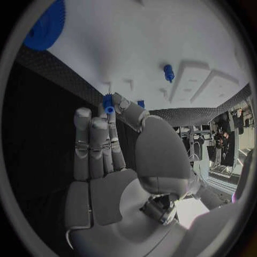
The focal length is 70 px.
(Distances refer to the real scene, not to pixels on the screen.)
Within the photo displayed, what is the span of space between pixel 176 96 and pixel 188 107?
0.12 metres

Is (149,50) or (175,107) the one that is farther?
(175,107)

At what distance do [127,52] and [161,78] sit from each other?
0.07m

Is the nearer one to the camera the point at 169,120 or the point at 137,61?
the point at 137,61

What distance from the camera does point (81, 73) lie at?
0.313 ft

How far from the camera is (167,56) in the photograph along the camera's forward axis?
6.8cm

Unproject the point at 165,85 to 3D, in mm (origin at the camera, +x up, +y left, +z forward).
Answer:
(69, -80, 124)

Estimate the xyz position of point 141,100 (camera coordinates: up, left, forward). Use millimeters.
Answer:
(61, -40, 189)

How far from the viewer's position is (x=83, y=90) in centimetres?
14.3

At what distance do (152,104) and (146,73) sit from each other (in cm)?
11.7

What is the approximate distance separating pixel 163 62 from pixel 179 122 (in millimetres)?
442

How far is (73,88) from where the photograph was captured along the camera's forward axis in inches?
5.08

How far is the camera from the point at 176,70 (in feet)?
0.28

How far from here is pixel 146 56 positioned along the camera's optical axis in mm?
75

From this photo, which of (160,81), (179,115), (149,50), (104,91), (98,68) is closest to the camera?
(149,50)

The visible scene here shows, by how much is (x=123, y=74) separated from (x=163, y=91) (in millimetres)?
95

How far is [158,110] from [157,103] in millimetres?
67

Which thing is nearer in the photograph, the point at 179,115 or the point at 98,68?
the point at 98,68

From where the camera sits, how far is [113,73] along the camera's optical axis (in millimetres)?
105

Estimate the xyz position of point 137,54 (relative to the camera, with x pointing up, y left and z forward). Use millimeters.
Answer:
(76, -14, 73)

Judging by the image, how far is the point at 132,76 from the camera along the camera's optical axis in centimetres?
11.1

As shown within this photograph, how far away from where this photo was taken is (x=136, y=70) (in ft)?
0.32

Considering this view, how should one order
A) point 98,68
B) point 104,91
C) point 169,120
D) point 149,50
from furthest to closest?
1. point 169,120
2. point 104,91
3. point 98,68
4. point 149,50
